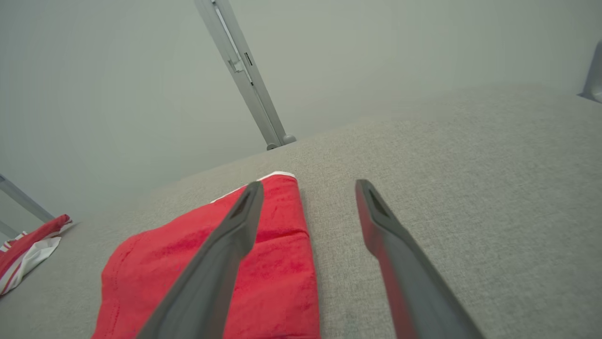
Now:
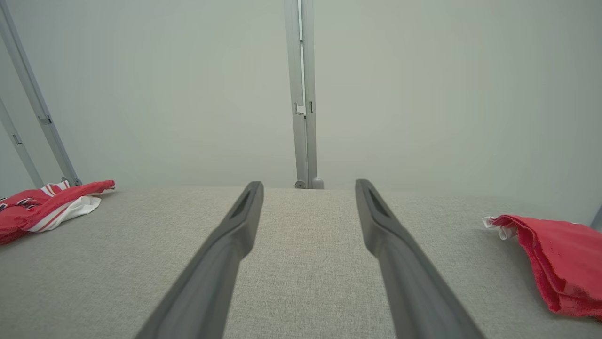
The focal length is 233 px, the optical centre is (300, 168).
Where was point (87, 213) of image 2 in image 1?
[47, 256]
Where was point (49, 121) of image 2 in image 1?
[0, 177]
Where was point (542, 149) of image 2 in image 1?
[511, 19]
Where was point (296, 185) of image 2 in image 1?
[268, 149]
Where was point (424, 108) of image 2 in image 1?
[371, 15]
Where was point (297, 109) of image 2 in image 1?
[234, 68]
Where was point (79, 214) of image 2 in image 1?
[39, 261]
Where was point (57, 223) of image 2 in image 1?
[19, 278]
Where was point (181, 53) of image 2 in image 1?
[86, 52]
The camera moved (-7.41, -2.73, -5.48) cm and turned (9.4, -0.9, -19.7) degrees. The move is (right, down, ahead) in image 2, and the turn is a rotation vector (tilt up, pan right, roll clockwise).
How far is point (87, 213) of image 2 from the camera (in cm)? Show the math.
Same point in image 1: (47, 256)
Lens distortion: too large to triangulate
Depth by eye ≈ 43.3 cm
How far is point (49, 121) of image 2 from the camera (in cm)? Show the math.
Same point in image 1: (0, 177)
Lens distortion: too large to triangulate
Depth by eye ≈ 87.8 cm
